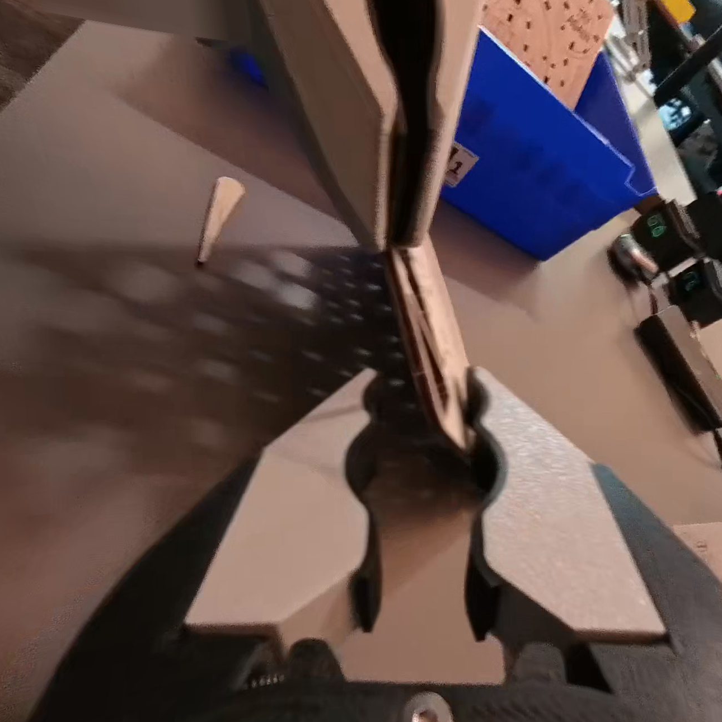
Which would the camera see as farther away: the blue bin @ (530,152) or the point at (84,455)?
=> My answer is the blue bin @ (530,152).
How far away does the point at (13,341) sit from the point where this was shot? (Unit: cm)
=> The depth is 17.3 centimetres.
Between the point at (246,504) and the point at (24,548), how much farther out is the latter? (Unit: cm)
=> About 5.9 centimetres.
For this image, determine the depth of the point at (319,434). (Unit: cm)
=> The depth is 10.2 centimetres.
What's the camera's distance to the point at (678,484)? (Unit: cm)
=> It's 34.0 centimetres away.
Could you estimate how far the point at (467,145) is from the camera? (Unit: cm)
=> It's 31.5 centimetres away.
